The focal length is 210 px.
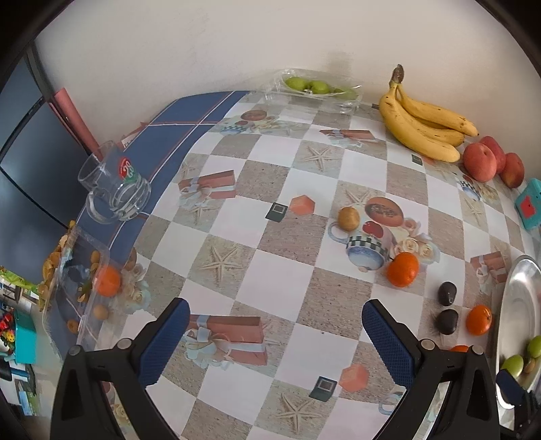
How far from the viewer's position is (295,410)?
0.499ft

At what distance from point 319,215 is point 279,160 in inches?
4.14

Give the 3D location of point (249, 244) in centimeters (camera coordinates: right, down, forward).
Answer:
(-2.8, 0.7, 23.7)

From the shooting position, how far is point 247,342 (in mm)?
189

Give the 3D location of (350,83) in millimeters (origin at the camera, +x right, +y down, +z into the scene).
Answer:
(154, -312, 313)

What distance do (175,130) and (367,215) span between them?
42.6cm

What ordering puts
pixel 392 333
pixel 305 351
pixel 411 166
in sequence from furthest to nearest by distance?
pixel 411 166
pixel 305 351
pixel 392 333

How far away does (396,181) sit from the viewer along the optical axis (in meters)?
0.247

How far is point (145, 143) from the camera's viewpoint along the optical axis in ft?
1.272

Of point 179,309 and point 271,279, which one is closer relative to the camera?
point 179,309

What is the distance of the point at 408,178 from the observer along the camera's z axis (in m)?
0.247

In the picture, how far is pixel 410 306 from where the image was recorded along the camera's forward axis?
0.180m

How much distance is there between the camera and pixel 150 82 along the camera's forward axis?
44.3 cm

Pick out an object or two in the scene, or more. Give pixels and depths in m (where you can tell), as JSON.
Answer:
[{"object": "orange", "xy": [109, 281], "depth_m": 0.211}, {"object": "small brown fruit", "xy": [347, 218], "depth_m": 0.213}, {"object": "glass mug", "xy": [114, 187]}]

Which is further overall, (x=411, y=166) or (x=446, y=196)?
(x=411, y=166)

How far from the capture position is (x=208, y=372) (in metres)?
0.178

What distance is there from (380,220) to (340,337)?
144 millimetres

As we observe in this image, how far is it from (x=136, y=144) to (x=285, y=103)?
37.3cm
